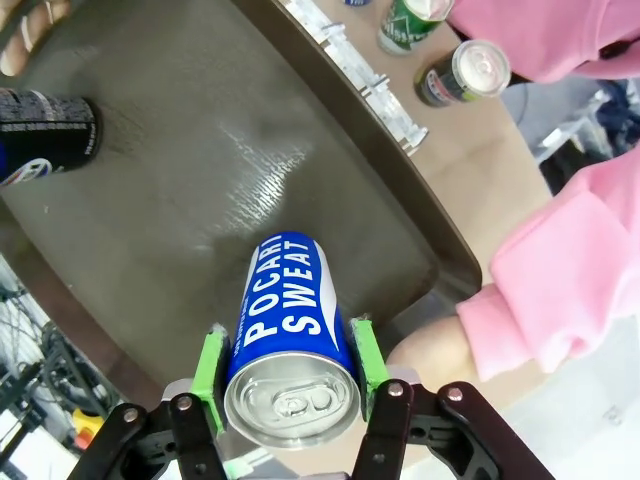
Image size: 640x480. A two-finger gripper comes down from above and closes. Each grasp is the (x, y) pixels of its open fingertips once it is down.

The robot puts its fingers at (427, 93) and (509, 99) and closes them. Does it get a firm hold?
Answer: Yes

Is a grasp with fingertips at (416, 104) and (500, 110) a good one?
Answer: No

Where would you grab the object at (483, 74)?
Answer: [[453, 37], [486, 108]]

